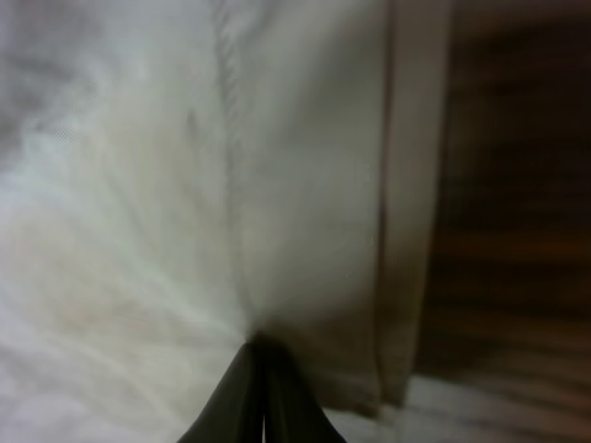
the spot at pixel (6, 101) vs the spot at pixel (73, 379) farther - The spot at pixel (73, 379)
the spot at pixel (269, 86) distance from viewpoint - 3.2 in
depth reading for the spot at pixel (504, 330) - 3.3 in
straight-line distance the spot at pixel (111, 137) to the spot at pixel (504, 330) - 3.9 in
